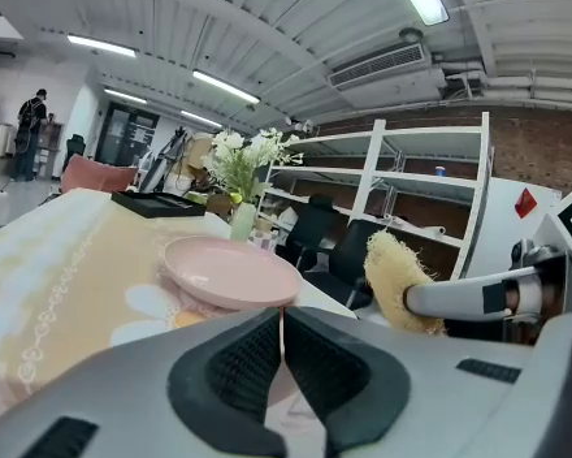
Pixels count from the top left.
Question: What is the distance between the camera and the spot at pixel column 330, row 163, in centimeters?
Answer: 294.4cm

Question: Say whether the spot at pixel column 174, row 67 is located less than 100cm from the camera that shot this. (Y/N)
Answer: N

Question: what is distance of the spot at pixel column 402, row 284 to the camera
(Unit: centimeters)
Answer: 15.4cm

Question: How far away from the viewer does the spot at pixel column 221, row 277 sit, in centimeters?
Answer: 32.8cm

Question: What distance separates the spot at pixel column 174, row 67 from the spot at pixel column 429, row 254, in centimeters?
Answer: 479.9cm

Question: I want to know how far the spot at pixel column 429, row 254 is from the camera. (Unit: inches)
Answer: 67.5in

